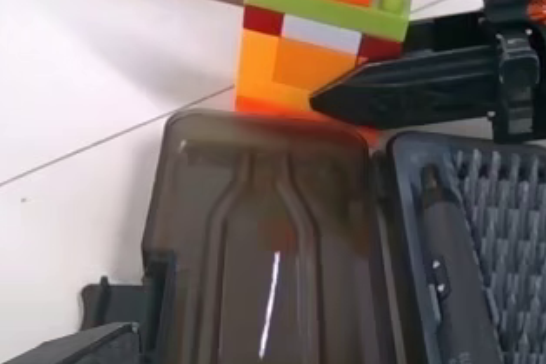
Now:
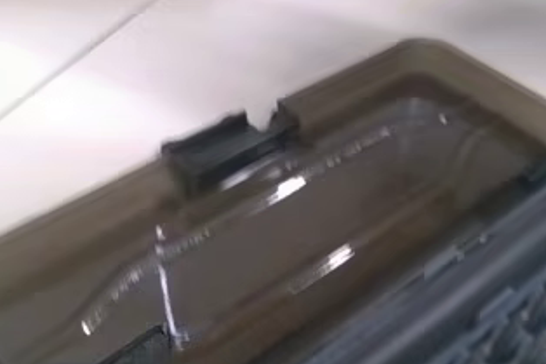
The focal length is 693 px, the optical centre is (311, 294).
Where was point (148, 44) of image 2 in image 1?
hidden
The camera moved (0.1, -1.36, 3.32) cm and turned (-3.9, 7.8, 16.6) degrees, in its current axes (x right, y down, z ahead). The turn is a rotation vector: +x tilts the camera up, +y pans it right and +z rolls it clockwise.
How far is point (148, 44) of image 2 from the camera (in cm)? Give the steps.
Match in image 1: hidden, so can't triangulate
Depth ≈ 28.8 cm
